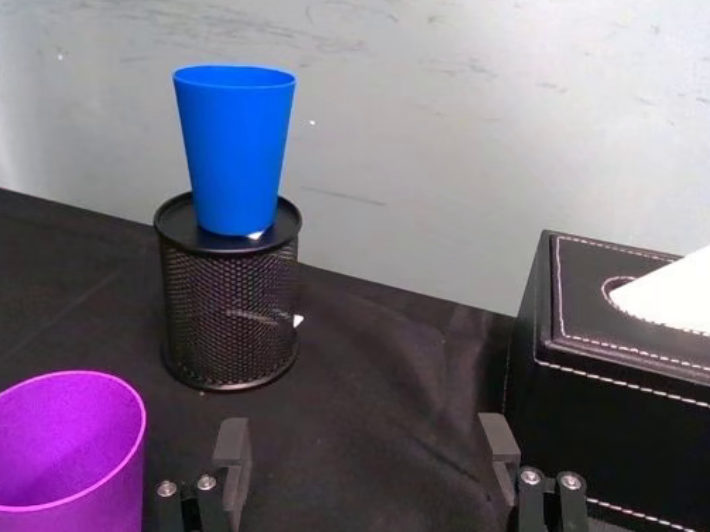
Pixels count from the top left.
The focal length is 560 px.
depth at the blue cup at pixel (x=236, y=150) - 271 millimeters.
the surface at (x=568, y=182) compared to the surface at (x=19, y=500), nearer - The surface at (x=19, y=500).
the blue cup at pixel (x=236, y=150) ↔ the surface at (x=628, y=424) distance - 217 millimeters.
